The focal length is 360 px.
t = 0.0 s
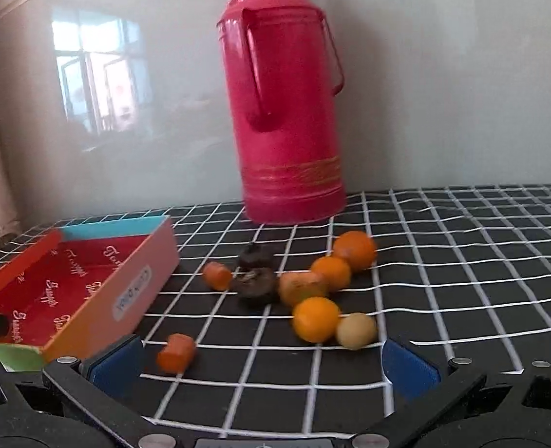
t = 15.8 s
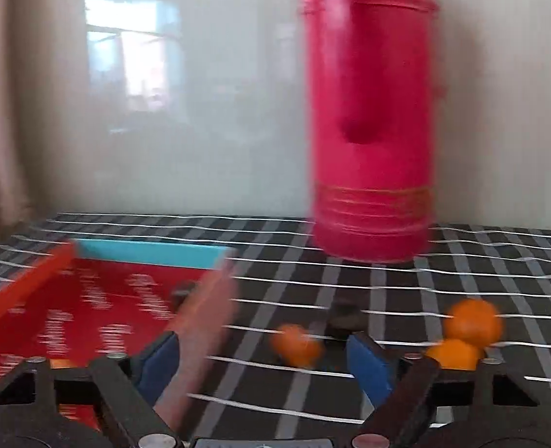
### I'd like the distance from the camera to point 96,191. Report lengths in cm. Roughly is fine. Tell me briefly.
Depth: 60 centimeters.

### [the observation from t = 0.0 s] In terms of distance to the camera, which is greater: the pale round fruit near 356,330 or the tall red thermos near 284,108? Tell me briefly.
Farther: the tall red thermos

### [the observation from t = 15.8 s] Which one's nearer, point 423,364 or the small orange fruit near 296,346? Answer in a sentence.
That's point 423,364.

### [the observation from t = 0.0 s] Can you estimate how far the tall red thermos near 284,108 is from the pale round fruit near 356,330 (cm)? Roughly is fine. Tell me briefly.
approx 29 centimeters

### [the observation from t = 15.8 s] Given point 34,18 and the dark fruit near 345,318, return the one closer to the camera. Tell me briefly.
the dark fruit near 345,318

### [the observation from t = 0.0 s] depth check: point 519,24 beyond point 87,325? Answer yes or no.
yes

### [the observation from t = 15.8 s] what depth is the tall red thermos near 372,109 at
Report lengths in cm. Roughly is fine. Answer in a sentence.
It's 31 centimeters away.

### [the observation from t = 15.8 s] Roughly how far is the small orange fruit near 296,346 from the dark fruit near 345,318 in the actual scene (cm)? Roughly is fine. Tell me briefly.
Somewhere around 4 centimeters.

